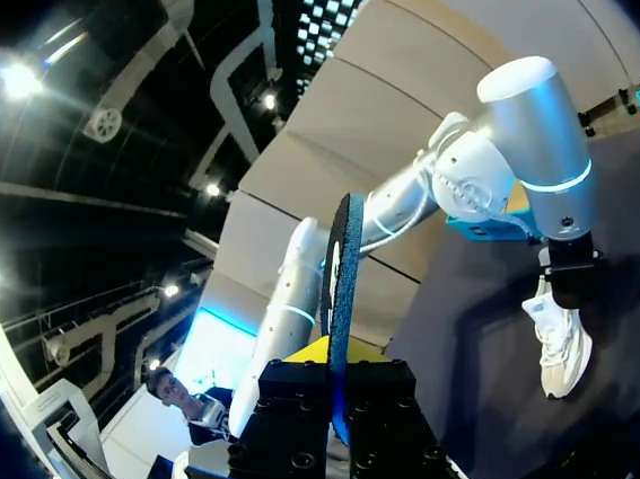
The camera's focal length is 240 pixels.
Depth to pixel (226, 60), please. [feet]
roughly 11.7 feet
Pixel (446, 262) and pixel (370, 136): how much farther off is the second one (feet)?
roughly 3.2 feet
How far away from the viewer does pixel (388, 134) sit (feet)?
roughly 6.0 feet
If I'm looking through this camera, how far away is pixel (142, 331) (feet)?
roughly 16.5 feet
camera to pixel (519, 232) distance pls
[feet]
roughly 1.6 feet
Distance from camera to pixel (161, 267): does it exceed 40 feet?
no
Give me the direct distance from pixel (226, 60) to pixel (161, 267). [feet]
roughly 17.4 feet
